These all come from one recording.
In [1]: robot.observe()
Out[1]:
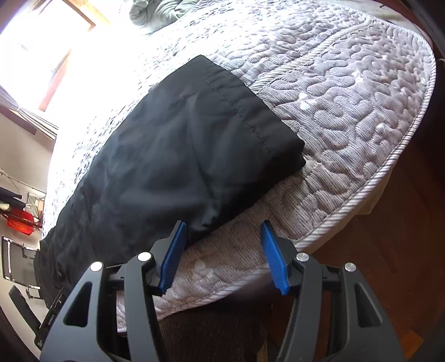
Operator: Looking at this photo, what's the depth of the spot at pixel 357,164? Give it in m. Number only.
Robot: 0.107
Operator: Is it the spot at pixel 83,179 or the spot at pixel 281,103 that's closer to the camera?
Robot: spot at pixel 281,103
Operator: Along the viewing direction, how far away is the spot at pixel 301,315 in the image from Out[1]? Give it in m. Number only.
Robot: 0.041
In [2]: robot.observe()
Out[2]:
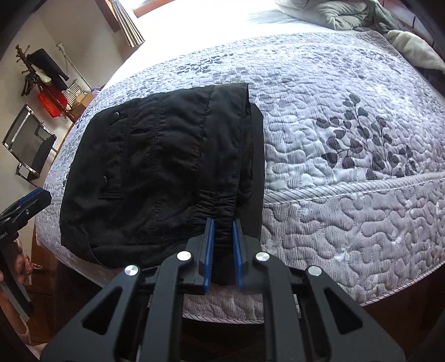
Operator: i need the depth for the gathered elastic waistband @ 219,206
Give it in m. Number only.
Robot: 0.145
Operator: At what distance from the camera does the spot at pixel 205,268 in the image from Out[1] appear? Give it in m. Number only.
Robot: 0.132
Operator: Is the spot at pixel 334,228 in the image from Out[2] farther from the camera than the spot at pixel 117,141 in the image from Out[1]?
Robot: No.
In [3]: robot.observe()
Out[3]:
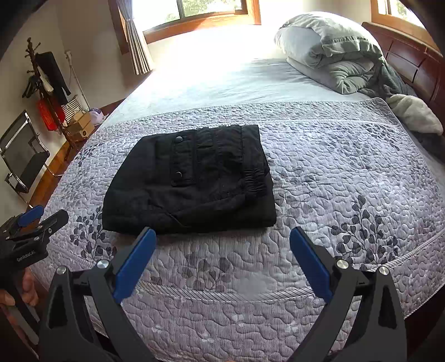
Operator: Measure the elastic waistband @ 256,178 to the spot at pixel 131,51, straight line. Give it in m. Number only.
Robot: 2.097
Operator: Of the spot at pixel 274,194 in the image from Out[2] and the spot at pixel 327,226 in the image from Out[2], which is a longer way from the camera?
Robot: spot at pixel 274,194 in the image from Out[2]
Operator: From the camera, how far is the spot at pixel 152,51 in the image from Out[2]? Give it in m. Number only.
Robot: 0.746
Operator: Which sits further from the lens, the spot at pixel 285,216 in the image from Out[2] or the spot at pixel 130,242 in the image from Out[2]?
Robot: spot at pixel 285,216 in the image from Out[2]
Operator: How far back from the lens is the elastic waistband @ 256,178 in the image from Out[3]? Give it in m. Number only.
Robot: 0.277
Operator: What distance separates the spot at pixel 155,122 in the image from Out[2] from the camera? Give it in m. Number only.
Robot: 0.166
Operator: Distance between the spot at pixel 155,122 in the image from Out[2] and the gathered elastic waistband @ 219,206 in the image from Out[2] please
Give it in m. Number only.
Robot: 0.112
